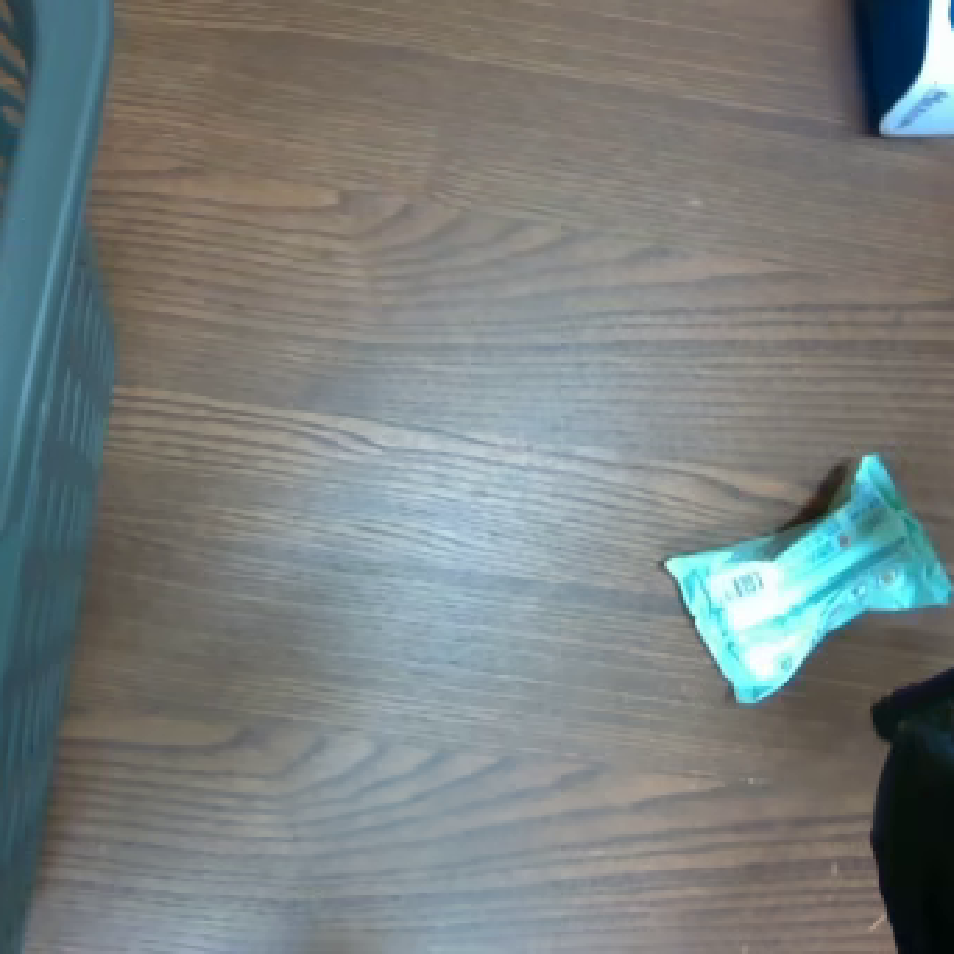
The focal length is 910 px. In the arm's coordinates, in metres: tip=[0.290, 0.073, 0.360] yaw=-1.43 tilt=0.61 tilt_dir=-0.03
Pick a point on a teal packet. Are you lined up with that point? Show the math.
Teal packet: at (776, 589)
Where the gripper would land if lowered straight down: (298, 626)
Gap right in the image ≈ 0.246 m
Gap up in the image ≈ 0.021 m
Image right, in the arm's axes = (cos(yaw), sin(yaw)) = (cos(-1.43), sin(-1.43)) = (0.140, -0.990)
Image up, in the arm's axes = (-sin(yaw), cos(yaw)) = (0.990, 0.140)
Move = gap right · image right + gap up · image up = 0.246 · (0.140, -0.990) + 0.021 · (0.990, 0.140) = (0.055, -0.241) m
Goal = tip + move = (0.290, 0.073) + (0.055, -0.241) = (0.345, -0.168) m
Distance to move = √(0.055² + (-0.241)²) = 0.247 m
Lined up (within 0.02 m)? 0.247 ≥ 0.02, so no
